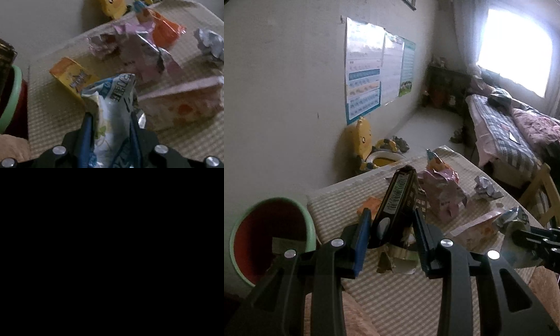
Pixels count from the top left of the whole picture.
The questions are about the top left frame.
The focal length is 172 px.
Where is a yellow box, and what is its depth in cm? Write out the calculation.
Pixel: (74, 77)
Opposite edges: (65, 87), (82, 66)
Size in the image = sqrt((82 - 65)^2 + (87 - 66)^2) = 27 px
True size ≈ 5.6 cm
Distance = focal length * true size / size in the image = 172 * 5.6 / 27 = 35.7 cm
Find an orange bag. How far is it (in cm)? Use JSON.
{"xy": [167, 30], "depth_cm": 35.3}
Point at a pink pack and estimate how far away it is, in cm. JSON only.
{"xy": [184, 103], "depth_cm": 24.1}
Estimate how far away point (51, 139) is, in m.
0.309
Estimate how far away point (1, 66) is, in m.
0.174
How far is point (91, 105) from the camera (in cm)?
11.6
